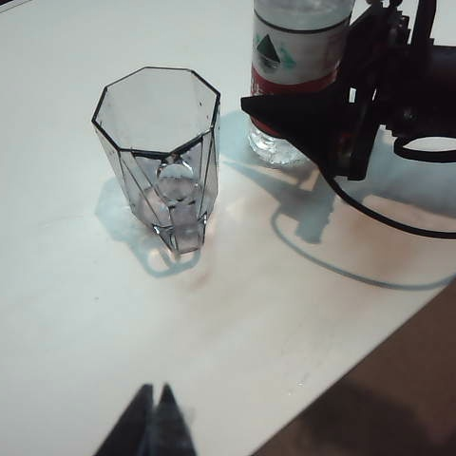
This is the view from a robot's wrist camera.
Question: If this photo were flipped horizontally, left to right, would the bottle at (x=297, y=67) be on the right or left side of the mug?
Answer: left

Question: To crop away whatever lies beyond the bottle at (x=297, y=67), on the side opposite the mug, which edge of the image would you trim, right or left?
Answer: right

